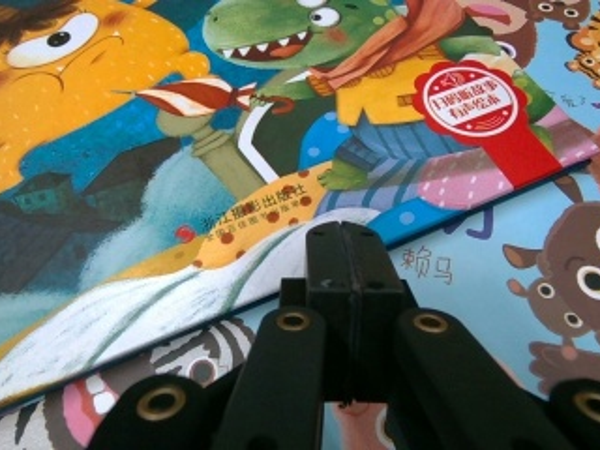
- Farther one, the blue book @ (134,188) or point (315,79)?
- point (315,79)
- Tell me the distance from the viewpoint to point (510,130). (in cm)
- approx. 12.9cm
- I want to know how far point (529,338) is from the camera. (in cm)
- approx. 10.3cm
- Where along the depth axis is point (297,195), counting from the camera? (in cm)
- approx. 11.2cm
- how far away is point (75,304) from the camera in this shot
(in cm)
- approx. 9.9cm
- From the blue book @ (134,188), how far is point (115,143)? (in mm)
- approx. 22mm
